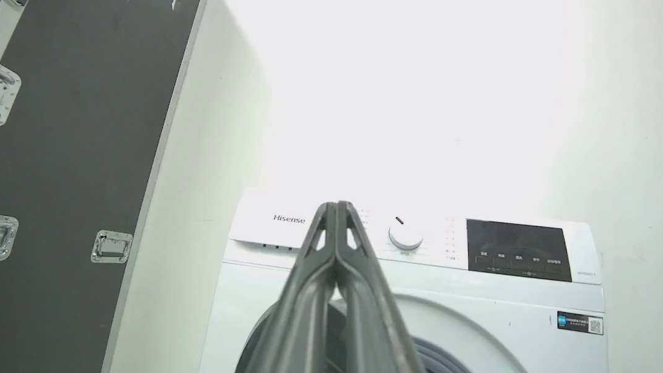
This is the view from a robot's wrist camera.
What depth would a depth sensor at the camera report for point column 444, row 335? around 42.6 cm
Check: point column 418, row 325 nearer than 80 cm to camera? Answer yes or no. yes
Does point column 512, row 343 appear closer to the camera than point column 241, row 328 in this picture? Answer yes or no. yes
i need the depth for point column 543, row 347 around 38.3 cm
